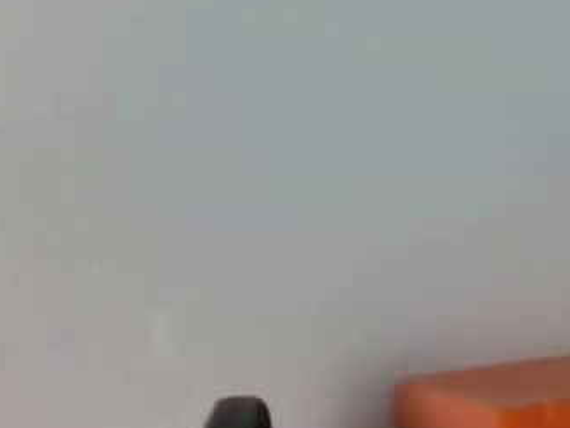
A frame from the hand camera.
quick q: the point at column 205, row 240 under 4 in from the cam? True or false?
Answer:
false
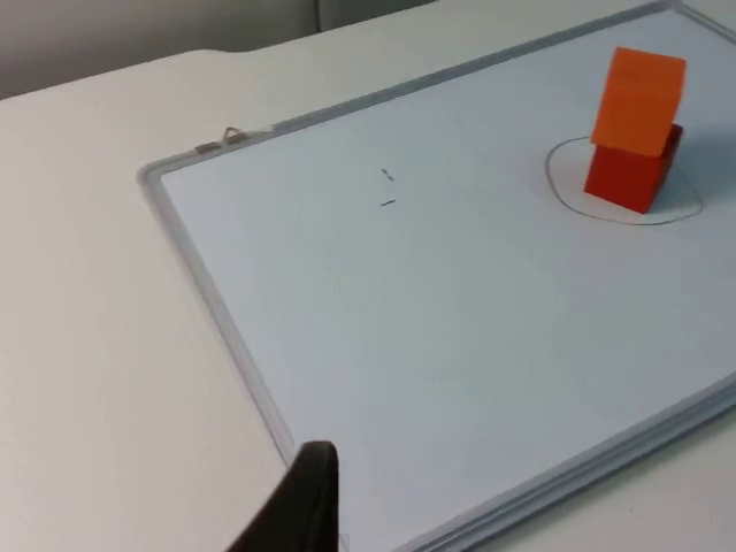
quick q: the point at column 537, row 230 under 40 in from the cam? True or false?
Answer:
true
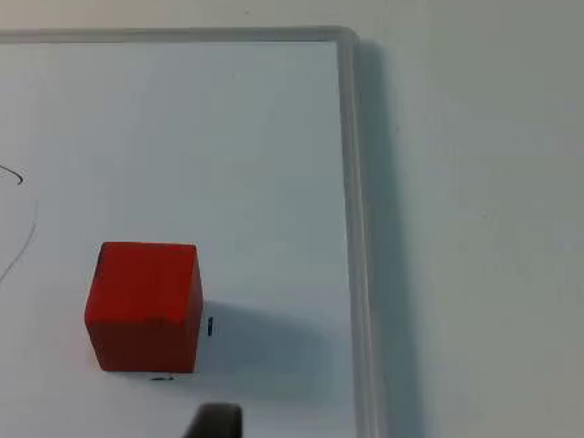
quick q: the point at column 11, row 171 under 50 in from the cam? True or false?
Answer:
true
